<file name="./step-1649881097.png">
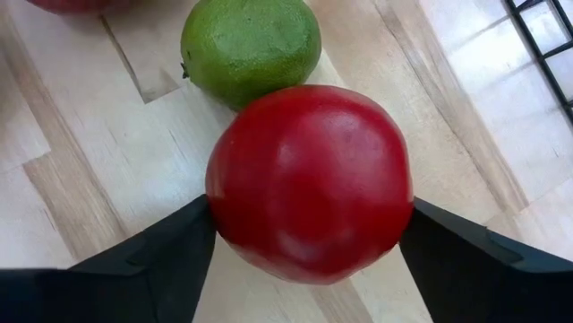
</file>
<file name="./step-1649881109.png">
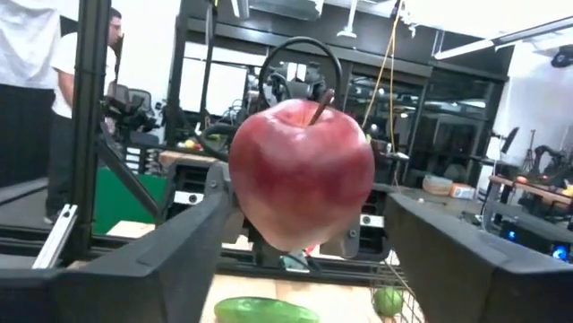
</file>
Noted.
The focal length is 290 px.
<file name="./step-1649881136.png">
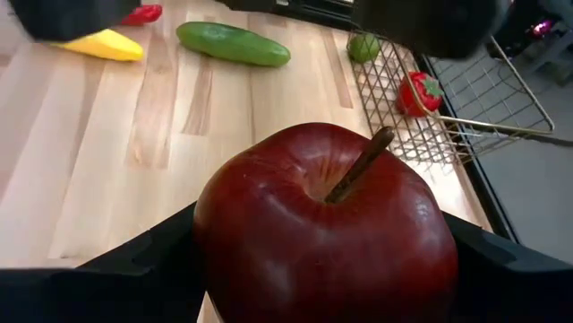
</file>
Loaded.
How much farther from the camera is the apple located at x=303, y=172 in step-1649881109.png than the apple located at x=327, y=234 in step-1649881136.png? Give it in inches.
2.1 inches.

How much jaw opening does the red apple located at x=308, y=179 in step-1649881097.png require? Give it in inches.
Around 2.5 inches.

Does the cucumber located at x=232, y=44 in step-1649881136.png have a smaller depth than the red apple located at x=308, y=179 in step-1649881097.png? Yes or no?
No.

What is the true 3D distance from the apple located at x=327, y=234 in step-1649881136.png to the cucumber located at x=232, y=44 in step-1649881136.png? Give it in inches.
Around 15.7 inches.

